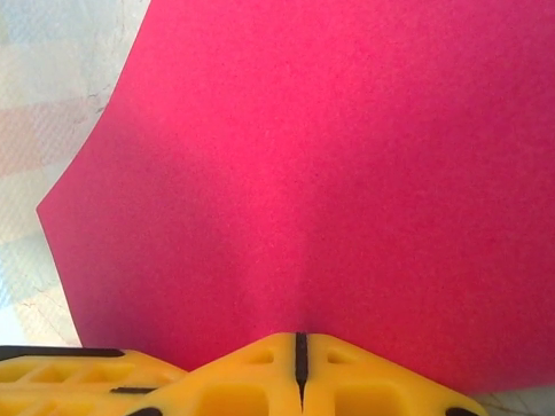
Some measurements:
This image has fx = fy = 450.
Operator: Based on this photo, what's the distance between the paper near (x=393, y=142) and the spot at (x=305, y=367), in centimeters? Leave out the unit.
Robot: 3.9
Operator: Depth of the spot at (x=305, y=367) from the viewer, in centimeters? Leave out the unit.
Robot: 7.5
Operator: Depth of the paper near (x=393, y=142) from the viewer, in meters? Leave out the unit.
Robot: 0.066
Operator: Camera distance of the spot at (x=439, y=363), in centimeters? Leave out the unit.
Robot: 7.2
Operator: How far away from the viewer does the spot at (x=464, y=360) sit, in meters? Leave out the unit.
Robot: 0.069
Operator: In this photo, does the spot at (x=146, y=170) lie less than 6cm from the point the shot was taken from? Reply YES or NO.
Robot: NO.
